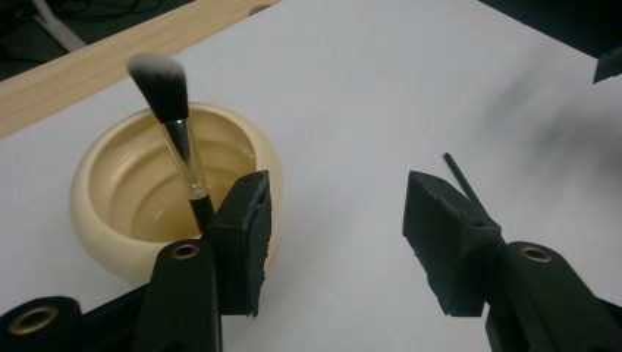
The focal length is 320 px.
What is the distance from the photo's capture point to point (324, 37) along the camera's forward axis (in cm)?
38.2

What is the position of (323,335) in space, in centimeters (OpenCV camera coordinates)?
(0.8, 10.7, 21.3)

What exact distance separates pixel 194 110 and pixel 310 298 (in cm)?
14.7

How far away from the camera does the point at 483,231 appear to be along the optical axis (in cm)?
7.0

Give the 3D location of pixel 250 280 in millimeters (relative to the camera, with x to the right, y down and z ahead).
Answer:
(-15, 25, 76)

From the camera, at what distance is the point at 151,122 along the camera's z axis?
17.7 cm

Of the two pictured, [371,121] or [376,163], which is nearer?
[376,163]

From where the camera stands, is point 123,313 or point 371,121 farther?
point 371,121

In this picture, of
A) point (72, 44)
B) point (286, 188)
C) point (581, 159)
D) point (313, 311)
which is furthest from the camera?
point (72, 44)

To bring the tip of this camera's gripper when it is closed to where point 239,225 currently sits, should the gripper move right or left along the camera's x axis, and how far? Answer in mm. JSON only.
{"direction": "left", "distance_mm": 26}

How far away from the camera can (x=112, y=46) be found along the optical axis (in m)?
0.361

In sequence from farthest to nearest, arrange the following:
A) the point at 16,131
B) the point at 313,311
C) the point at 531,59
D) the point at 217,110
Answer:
1. the point at 531,59
2. the point at 16,131
3. the point at 313,311
4. the point at 217,110

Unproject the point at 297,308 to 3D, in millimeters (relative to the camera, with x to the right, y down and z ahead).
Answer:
(-10, 92, 220)

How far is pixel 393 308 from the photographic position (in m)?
0.228

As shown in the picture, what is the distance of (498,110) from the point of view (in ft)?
1.152

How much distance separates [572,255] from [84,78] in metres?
0.494

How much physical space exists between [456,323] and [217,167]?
20.4cm

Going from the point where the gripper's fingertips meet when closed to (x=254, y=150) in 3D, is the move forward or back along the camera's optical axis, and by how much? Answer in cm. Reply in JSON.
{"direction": "forward", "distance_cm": 4.9}

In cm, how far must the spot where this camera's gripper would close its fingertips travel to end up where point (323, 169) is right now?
17.0

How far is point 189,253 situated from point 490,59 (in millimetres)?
446

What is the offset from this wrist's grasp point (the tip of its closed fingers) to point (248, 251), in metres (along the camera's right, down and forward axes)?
(-0.024, 0.010, -0.039)

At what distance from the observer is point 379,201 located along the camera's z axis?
0.894 ft

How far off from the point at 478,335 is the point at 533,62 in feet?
1.169

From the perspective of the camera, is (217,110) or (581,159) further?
(581,159)

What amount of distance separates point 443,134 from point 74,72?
39.0 centimetres

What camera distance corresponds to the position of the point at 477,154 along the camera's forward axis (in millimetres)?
314

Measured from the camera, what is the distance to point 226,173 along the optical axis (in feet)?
0.735
